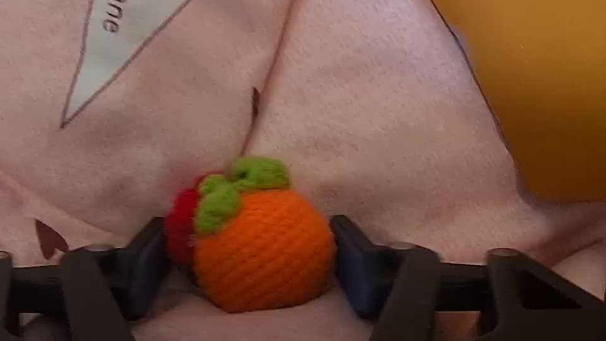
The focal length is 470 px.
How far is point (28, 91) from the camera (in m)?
0.14
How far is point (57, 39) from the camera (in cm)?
13.9
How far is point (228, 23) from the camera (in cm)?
15.5
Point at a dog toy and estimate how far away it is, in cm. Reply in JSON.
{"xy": [253, 244], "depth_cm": 12.2}
